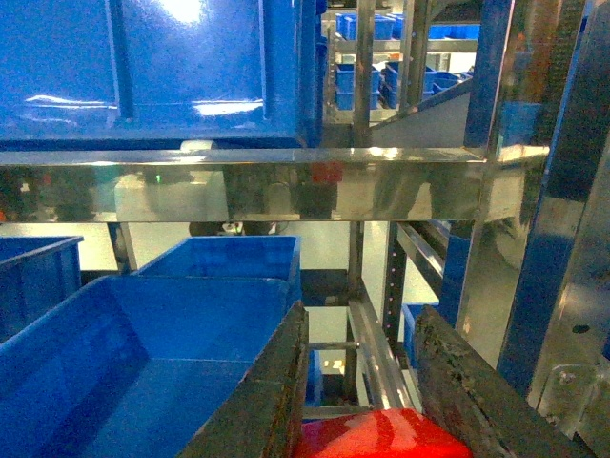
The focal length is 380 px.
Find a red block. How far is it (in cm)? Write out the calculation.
Position in the image: (381, 434)
Edges: (301, 433), (448, 433)
Apparent span = 448 - 301 = 147 px
True span ≈ 2.9 cm
Distance from the camera = focal length × true span / apparent span = 380 × 2.9 / 147 = 7.5 cm
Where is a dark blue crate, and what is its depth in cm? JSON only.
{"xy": [124, 363], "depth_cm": 67.8}
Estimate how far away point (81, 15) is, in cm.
25.4
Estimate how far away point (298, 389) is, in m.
0.08
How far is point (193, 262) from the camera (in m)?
1.04
